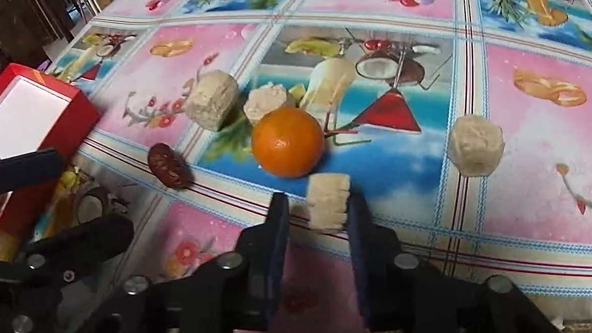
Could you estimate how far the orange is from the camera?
~0.127 m

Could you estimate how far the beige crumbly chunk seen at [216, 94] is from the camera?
~0.159 m

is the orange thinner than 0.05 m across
Yes

